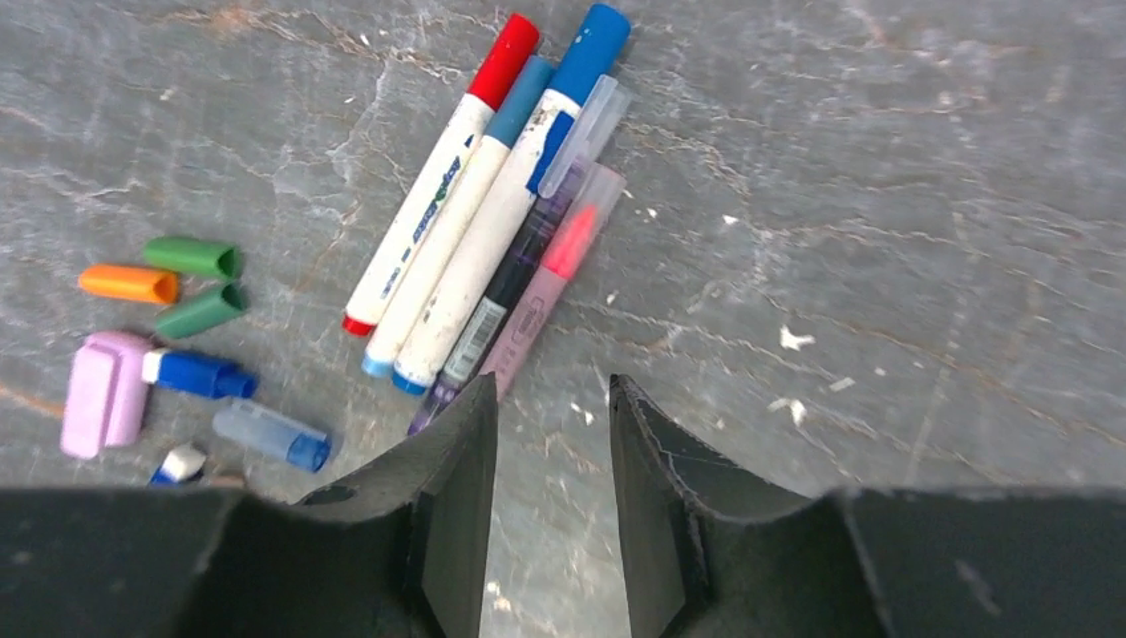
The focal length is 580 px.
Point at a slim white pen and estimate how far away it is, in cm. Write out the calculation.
Pixel: (603, 32)
Opposite edges: (490, 189), (528, 210)
Apparent span = √((528 − 490)² + (210 − 189)²) = 43 px
Real span ≈ 1.4 cm
Distance from the camera = focal length × real span ÷ apparent span = 580 × 1.4 ÷ 43 = 18.9 cm
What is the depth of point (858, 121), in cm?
18.9
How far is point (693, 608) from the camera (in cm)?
6.1
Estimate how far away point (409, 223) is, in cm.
19.6
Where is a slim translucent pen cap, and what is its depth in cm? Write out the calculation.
Pixel: (603, 186)
Opposite edges: (555, 273), (612, 170)
Apparent span = √((612 − 555)² + (273 − 170)²) = 118 px
Real span ≈ 3.9 cm
Distance from the camera = focal length × real span ÷ apparent span = 580 × 3.9 ÷ 118 = 19.2 cm
